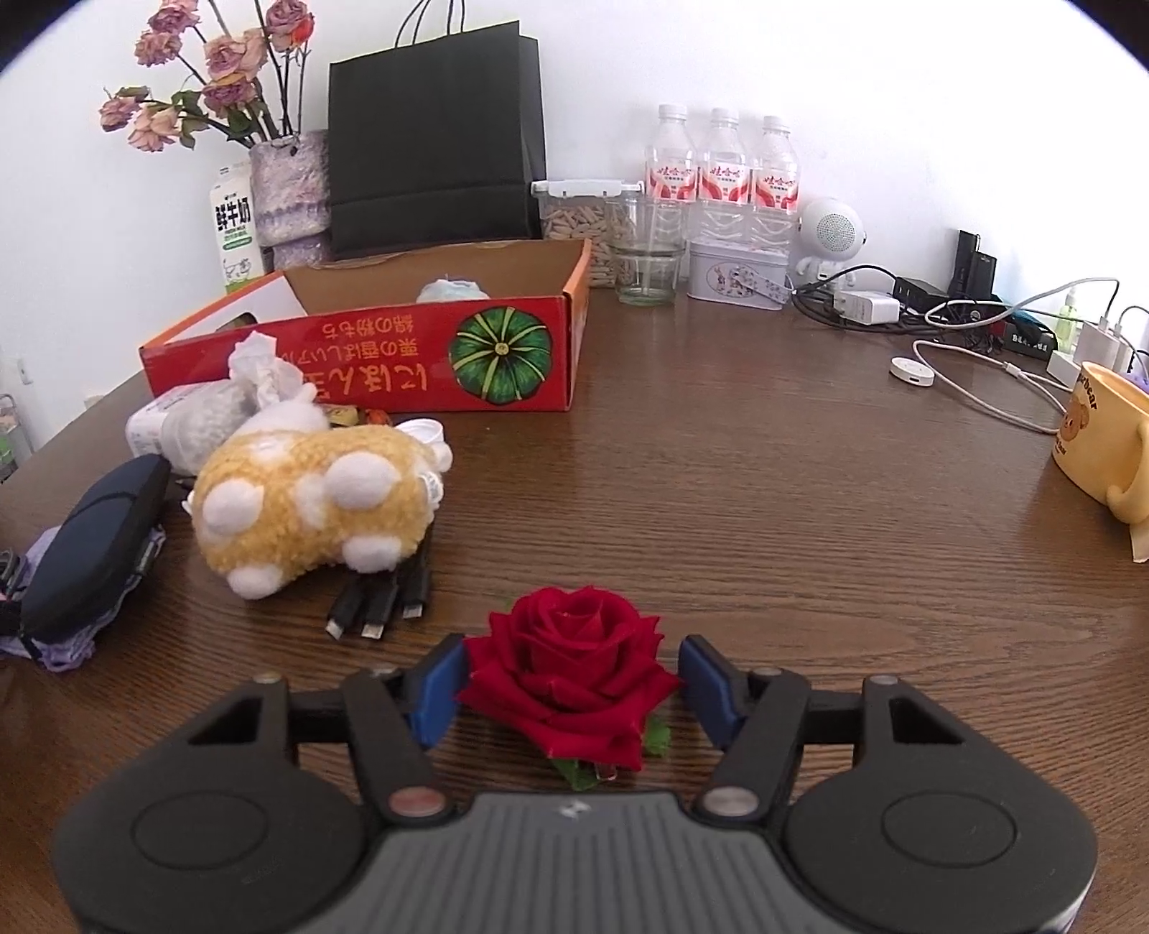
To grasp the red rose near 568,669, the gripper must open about 4.4 cm.
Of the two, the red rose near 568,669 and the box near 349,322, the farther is the box.
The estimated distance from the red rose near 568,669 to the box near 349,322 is 25.3 cm.
